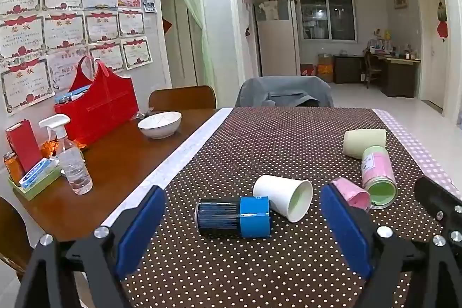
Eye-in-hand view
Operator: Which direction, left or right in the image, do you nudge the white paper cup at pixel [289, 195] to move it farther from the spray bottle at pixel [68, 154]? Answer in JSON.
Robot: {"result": "right"}
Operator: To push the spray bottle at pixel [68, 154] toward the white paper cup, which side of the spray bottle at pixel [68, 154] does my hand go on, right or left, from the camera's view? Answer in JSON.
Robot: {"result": "left"}
